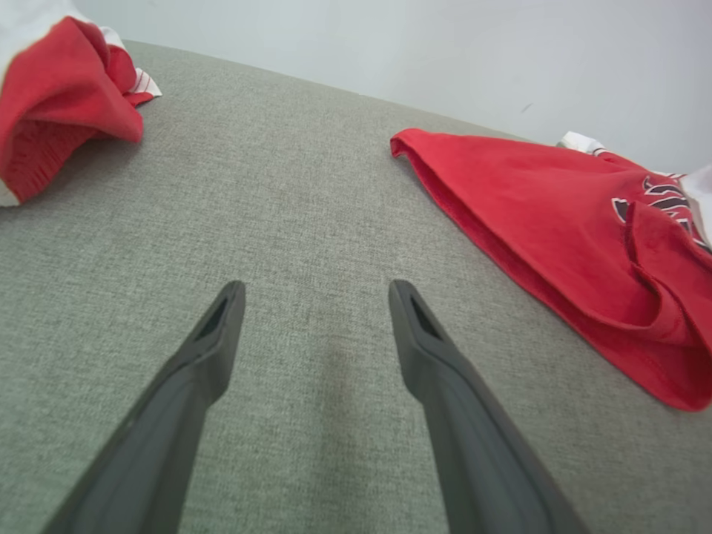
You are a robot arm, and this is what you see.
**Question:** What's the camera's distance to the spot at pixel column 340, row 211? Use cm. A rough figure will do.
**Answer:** ~19cm

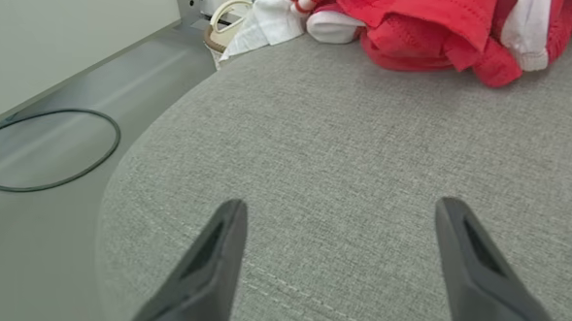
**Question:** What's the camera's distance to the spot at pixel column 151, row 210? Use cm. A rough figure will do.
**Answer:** ~26cm

